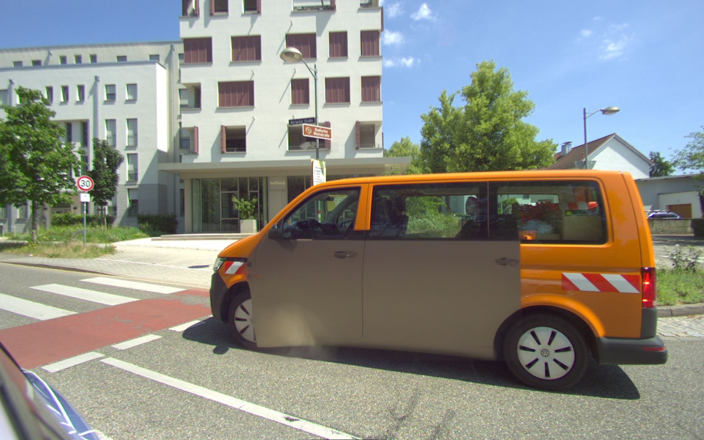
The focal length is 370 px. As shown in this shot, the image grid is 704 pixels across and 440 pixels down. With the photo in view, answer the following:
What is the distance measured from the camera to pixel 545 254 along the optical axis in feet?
10.2

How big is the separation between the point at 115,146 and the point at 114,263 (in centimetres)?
2397

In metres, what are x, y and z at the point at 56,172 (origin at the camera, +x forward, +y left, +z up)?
(15.97, 12.67, 1.94)

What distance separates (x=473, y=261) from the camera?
10.7 feet

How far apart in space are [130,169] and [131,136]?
2.78 metres

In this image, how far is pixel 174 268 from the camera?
10.5 meters

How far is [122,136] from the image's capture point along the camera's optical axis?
30.7 meters

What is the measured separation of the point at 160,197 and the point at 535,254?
32683 mm

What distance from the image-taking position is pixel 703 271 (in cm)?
278

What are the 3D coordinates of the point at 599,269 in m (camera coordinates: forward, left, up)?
(2.98, -2.06, -0.40)

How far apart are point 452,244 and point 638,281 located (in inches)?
57.1

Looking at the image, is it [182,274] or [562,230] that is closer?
[562,230]

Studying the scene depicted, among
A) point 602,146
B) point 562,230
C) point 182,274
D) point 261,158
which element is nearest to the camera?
point 562,230

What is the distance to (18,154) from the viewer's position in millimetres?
15297

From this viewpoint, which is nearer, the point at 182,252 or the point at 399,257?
the point at 399,257

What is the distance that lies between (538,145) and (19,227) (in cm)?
4168

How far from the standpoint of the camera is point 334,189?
12.8 ft

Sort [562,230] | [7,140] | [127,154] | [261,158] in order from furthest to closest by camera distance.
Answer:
[127,154] → [261,158] → [7,140] → [562,230]

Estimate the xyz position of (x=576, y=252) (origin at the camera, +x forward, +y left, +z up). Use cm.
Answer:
(302, -190, -27)

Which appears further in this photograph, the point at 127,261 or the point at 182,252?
the point at 182,252

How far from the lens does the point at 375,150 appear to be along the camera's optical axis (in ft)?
75.5

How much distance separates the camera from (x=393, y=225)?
3809 mm

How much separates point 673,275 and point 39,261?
1631cm
